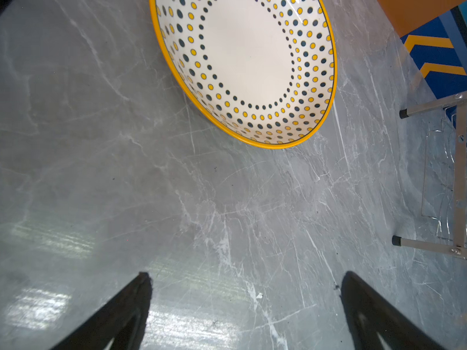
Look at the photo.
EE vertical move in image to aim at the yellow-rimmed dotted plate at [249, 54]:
up
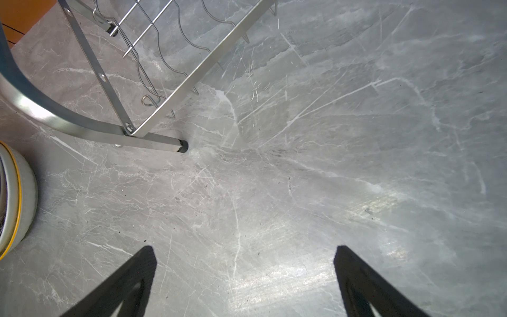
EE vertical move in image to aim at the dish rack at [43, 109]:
up
